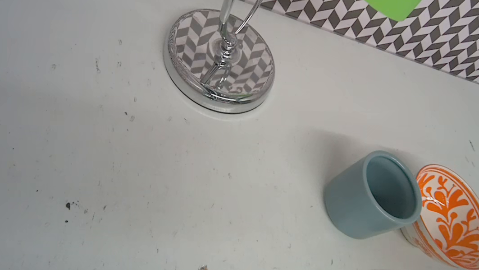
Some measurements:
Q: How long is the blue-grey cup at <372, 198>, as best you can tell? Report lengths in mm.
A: 98
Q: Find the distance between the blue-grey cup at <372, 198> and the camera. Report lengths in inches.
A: 11.7
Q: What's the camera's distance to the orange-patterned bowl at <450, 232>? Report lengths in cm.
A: 38.7
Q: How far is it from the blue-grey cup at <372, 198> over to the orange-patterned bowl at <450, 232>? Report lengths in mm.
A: 175
